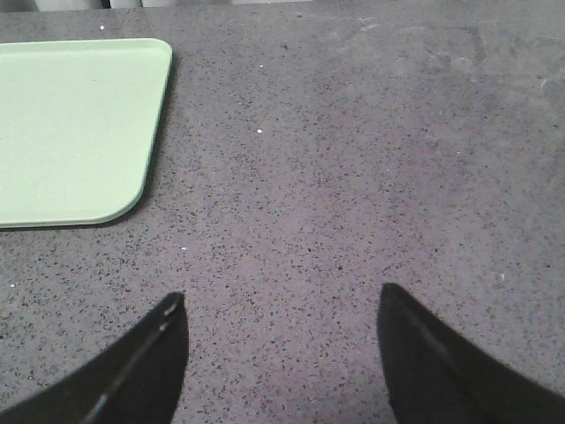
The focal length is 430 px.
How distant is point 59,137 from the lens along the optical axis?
40.9 centimetres

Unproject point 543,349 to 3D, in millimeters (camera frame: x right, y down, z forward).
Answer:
(163, 91, 272)

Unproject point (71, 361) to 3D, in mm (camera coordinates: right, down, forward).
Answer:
(-131, 100, 275)

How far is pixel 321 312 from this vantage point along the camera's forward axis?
0.956 ft

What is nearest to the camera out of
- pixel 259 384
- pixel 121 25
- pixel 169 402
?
pixel 169 402

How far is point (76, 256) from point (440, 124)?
1.097ft

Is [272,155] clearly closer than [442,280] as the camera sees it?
No

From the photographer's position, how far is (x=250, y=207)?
0.35 meters

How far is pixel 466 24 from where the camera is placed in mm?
528

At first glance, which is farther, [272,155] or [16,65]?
[16,65]

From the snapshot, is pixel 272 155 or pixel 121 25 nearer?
pixel 272 155

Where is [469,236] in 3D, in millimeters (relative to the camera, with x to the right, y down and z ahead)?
(142, 26, 327)

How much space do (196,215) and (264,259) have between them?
0.07 m

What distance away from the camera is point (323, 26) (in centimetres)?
53.6

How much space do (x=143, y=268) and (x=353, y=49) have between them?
340 mm

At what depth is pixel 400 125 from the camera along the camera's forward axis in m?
0.41

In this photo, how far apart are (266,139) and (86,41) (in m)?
0.26

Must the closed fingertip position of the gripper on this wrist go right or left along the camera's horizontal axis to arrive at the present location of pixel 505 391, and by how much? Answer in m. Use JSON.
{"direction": "right", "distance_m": 0.032}

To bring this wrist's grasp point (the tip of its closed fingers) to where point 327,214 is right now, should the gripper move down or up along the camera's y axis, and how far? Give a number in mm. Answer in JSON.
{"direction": "up", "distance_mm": 22}

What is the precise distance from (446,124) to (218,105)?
0.22m

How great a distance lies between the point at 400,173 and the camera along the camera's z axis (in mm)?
371

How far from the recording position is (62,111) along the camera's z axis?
434 millimetres

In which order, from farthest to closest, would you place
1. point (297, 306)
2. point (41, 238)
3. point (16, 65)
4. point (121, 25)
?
point (121, 25) → point (16, 65) → point (41, 238) → point (297, 306)

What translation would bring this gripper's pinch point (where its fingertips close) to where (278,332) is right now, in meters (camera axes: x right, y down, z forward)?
(-0.004, 0.053, 0.167)

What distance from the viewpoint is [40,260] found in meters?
0.33

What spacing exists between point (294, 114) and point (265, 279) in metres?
0.19

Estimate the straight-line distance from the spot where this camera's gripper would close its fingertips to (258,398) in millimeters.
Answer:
165
